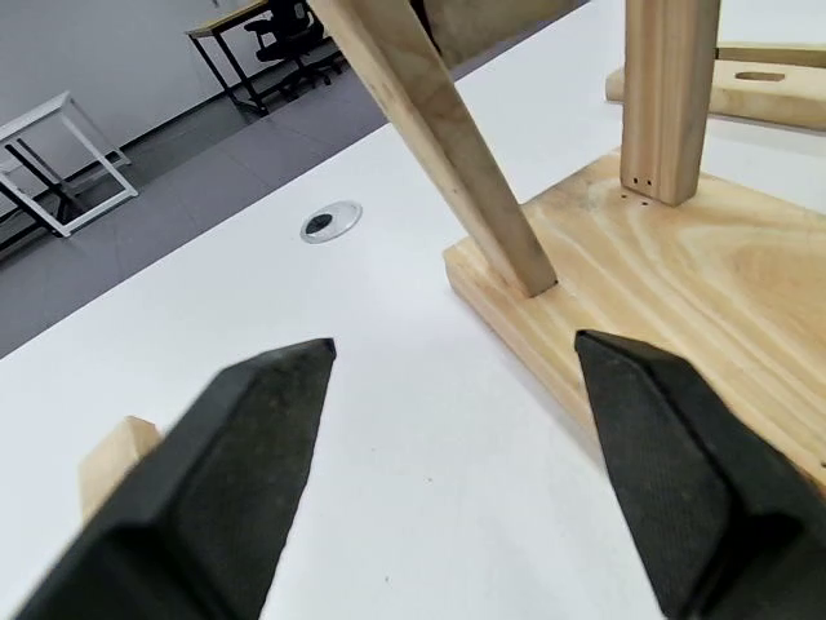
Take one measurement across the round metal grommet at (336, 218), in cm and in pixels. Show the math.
True span: about 5.9 cm
Edge pixels: (301, 237), (360, 207)
Apparent span = sqrt((360 - 301)^2 + (237 - 207)^2) = 66 px
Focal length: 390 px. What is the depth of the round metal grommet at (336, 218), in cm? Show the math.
Distance from the camera = focal length * true span / apparent span = 390 * 5.9 / 66 = 34.9 cm
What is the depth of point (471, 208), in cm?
15.9
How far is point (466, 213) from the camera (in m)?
0.167
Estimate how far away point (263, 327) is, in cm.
28.4
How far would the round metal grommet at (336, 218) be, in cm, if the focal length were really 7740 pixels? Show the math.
Distance from the camera = focal length * true span / apparent span = 7740 * 5.9 / 66 = 691.9 cm
